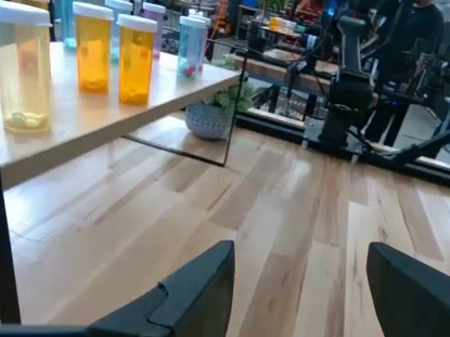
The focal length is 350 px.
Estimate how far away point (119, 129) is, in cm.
23.9
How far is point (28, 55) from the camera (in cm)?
17.8
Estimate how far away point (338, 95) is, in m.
0.693
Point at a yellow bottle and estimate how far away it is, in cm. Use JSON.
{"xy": [137, 27], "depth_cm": 25.2}
